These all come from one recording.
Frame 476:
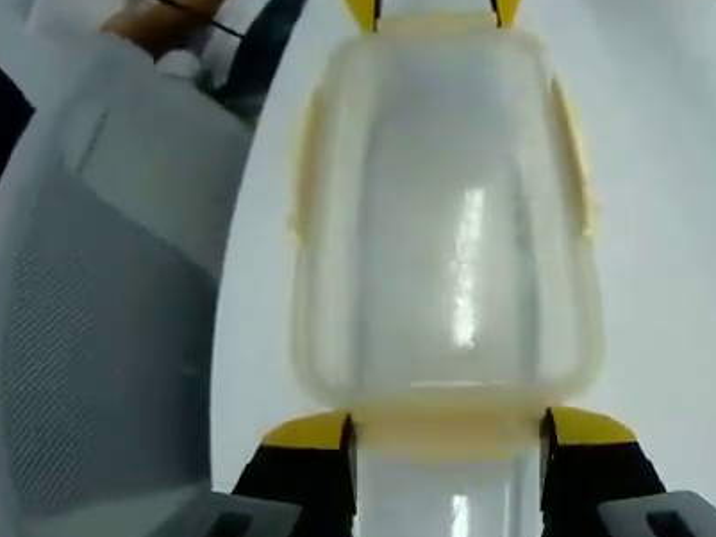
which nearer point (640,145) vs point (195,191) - Point (640,145).
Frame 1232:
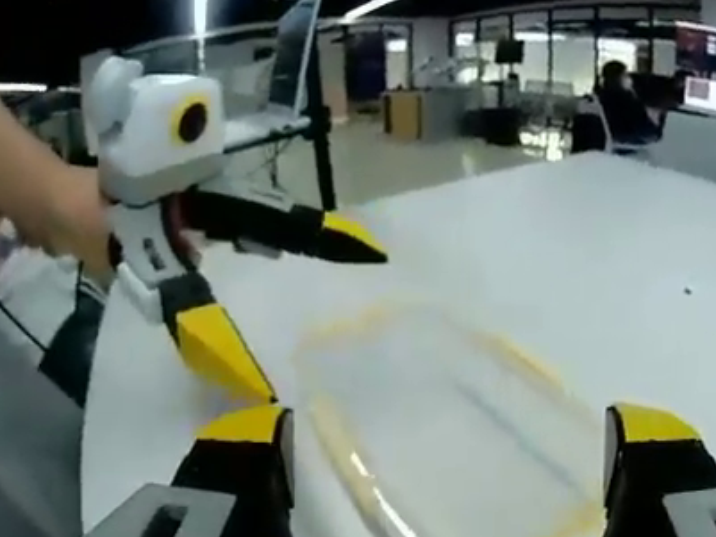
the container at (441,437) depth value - 23.0 centimetres.
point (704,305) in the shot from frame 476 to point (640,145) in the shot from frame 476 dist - 13.4 centimetres.
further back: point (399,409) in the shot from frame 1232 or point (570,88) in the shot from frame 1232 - Point (570,88) in the shot from frame 1232.
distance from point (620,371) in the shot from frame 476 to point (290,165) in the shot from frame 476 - 28.0 centimetres.
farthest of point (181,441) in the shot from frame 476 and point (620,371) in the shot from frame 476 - Point (181,441) in the shot from frame 476.
